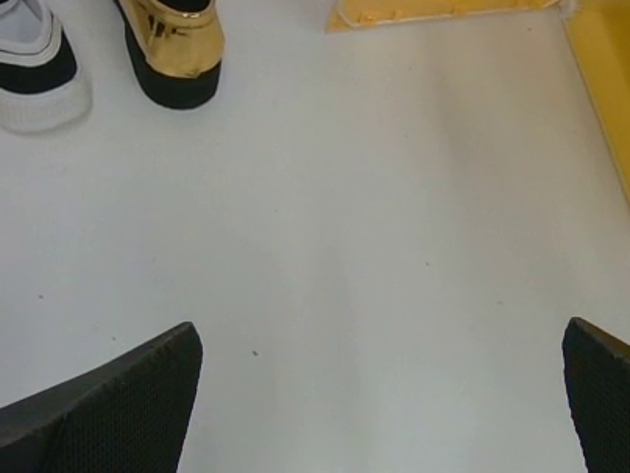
What depth does the camera see the spot at (516, 85) at, in cm? A rough figure will do. 70
Nearer to camera: the spot at (409, 86), or the spot at (8, 156)? spot at (8, 156)
Is the spot at (395, 160) more distant from the camera than 36 cm? (Y/N) Y
